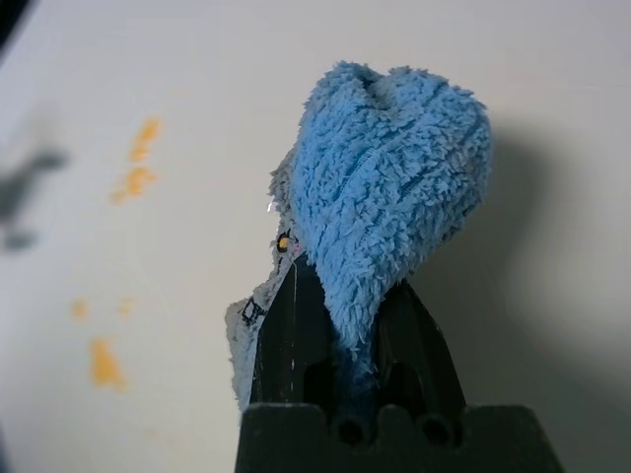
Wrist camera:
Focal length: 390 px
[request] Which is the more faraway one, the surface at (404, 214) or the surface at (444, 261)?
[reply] The farther one is the surface at (444, 261).
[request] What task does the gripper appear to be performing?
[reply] Wiping a marked surface with a cloth
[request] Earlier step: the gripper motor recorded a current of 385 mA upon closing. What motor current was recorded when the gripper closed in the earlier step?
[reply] The recorded motor current was 385 mA.
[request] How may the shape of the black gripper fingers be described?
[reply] The fingers taper, becoming narrower towards their tips.
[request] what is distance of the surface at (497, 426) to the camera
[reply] Depth: 6.3 cm.
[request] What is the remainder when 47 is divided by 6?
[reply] The remainder is 5.
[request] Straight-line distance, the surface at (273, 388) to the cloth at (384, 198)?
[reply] Roughly 4.7 cm.
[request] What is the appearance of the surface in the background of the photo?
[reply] It is a pale, whitish surface with several orange marks on it.
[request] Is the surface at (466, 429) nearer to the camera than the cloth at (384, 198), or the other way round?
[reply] The surface at (466, 429) is nearer.
